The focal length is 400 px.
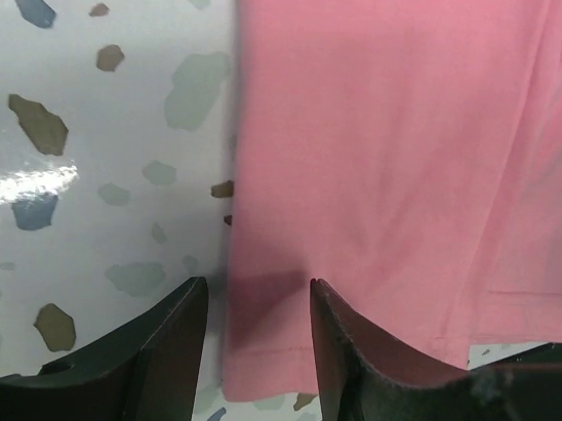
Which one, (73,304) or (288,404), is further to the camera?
(288,404)

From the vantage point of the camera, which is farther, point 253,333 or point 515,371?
point 253,333

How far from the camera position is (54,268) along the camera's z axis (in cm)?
13.2

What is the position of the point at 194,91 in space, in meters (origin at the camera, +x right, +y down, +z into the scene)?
(-0.027, -0.037, 0.127)

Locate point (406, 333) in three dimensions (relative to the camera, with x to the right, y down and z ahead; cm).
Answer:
(5.8, 5.7, 18.2)

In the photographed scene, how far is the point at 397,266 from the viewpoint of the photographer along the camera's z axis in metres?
0.170

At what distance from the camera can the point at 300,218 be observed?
0.491 feet

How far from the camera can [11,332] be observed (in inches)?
5.31

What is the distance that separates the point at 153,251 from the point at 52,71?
0.209 ft

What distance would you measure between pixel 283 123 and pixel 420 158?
0.058 meters

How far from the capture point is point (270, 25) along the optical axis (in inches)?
4.92

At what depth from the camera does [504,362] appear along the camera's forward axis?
226 mm

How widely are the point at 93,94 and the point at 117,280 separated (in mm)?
63

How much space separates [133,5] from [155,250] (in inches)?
3.04

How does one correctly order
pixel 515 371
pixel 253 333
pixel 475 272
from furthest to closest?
pixel 475 272
pixel 253 333
pixel 515 371

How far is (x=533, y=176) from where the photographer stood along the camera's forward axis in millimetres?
178

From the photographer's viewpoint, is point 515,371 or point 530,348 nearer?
point 515,371

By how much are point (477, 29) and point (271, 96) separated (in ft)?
0.262

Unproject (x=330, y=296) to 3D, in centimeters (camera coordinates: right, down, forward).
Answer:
(1.5, 2.6, 12.0)

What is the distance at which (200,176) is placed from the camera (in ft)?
0.448

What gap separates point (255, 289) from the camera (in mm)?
153

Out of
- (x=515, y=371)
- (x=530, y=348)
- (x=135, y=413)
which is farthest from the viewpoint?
(x=530, y=348)

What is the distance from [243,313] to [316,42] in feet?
0.333
